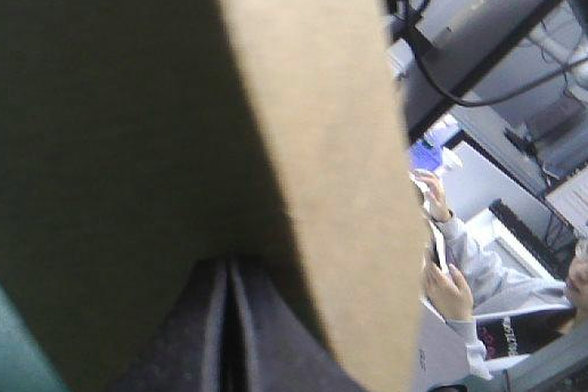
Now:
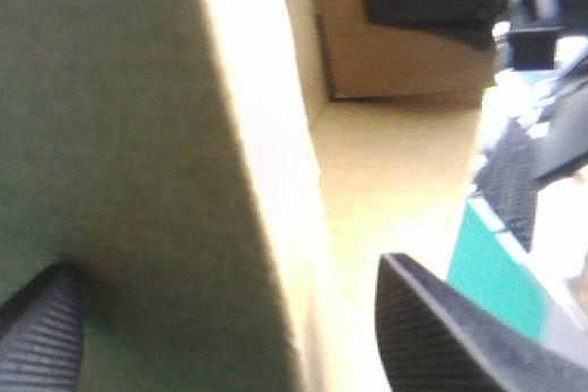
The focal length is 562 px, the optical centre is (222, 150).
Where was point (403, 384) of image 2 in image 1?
on the gripper
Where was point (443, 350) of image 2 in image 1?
on the gripper
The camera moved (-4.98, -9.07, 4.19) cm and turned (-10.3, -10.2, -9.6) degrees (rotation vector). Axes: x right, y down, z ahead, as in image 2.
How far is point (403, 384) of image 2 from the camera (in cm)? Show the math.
Match in image 1: it moves with the camera, so can't triangulate
Depth by eye: about 10.4 cm
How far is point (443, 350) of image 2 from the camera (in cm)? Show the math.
Match in image 1: it moves with the camera, so can't triangulate
Depth by eye: about 8.8 cm
